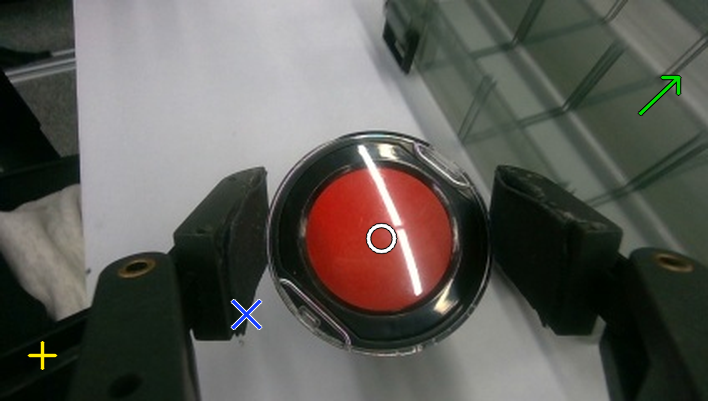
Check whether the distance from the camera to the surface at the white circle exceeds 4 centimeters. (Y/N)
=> Y
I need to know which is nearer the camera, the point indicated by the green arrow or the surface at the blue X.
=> the surface at the blue X
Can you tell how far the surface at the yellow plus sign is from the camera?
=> 6.2 centimeters
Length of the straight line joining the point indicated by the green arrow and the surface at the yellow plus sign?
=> 27.1 centimeters
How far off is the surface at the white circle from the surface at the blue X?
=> 3.6 centimeters
